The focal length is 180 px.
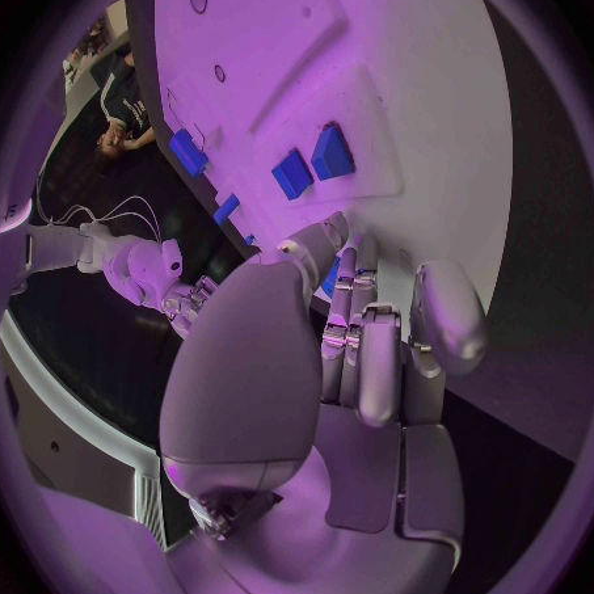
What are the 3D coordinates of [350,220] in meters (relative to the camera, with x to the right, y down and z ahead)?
(0.040, -0.046, 0.127)

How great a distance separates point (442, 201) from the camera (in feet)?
0.209

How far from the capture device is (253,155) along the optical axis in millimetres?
151

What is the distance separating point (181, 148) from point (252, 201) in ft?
0.446

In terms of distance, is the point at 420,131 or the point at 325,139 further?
the point at 325,139

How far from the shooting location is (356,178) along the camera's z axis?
0.088m

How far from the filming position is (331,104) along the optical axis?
0.063 m

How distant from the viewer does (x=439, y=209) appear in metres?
0.067

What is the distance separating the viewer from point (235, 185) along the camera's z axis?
8.22 inches

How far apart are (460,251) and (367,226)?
2.52 inches

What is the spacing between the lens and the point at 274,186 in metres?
0.166

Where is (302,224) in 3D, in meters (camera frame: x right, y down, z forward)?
(0.005, -0.062, 0.184)

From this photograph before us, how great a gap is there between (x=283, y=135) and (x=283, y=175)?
0.024 meters

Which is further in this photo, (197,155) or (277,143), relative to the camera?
(197,155)

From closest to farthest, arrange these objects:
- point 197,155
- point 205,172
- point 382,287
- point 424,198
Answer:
point 424,198 < point 382,287 < point 197,155 < point 205,172

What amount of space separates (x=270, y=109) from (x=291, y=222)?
0.350 feet

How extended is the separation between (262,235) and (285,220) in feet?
0.261

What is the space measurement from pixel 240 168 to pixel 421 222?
0.194m

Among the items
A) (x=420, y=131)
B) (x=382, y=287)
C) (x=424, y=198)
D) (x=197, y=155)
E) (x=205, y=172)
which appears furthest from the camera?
(x=205, y=172)

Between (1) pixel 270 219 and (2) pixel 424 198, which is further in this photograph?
(1) pixel 270 219

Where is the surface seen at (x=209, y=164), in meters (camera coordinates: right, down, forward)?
(-0.144, -0.172, 0.240)

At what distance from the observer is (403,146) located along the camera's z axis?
2.42 inches

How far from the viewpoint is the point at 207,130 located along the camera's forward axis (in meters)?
0.141
